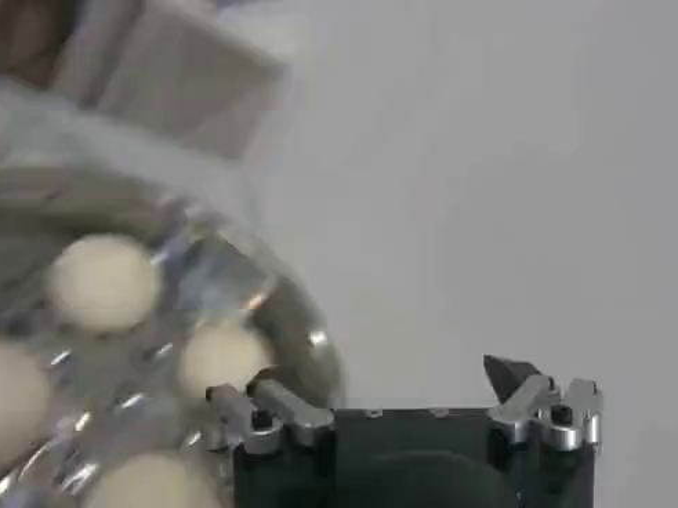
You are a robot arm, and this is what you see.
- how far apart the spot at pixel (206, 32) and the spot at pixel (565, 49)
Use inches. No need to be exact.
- It comes to 22 inches.
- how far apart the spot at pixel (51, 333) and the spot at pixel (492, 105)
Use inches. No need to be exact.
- It comes to 19 inches.
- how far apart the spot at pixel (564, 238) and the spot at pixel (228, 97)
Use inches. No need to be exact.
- It comes to 28 inches.
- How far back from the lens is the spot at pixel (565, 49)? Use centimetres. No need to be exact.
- Looks like 45 centimetres.
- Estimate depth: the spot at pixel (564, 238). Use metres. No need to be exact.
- Its depth is about 0.42 metres.
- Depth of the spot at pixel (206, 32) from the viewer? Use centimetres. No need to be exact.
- 75 centimetres, roughly.
